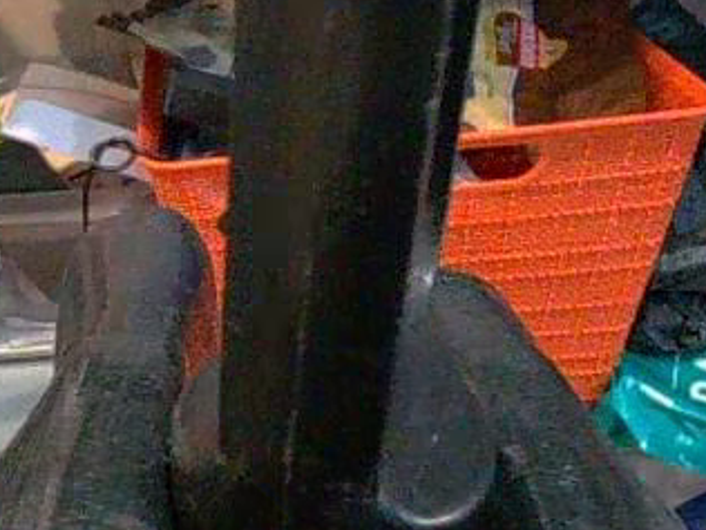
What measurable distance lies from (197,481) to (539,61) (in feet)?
1.80

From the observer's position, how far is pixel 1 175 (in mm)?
580

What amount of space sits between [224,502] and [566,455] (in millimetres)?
24

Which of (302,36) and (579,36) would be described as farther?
(579,36)

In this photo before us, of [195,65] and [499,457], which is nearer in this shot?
[499,457]

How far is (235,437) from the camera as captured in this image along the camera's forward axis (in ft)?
0.18

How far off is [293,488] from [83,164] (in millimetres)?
548

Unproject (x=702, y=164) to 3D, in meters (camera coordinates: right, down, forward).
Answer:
(0.191, -0.055, 0.538)

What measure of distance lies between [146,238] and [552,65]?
51.5 cm

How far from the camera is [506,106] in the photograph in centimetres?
53.3

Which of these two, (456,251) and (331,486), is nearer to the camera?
(331,486)

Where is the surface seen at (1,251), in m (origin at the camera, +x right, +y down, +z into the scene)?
(-0.255, -0.010, 0.640)

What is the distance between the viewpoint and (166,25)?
561mm

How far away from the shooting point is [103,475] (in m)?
0.06

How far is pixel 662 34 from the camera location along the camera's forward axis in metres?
0.60

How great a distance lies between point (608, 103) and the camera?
53.3 centimetres

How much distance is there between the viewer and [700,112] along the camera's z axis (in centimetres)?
47.3

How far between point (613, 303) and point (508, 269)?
0.230ft

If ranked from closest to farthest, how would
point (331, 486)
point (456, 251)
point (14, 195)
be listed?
1. point (331, 486)
2. point (456, 251)
3. point (14, 195)

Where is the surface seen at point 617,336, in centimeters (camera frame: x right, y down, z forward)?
(15.2, 4.2, 56.0)

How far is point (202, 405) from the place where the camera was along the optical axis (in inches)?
2.37

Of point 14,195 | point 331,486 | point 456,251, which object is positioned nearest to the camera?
point 331,486

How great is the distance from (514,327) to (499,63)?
1.663 ft
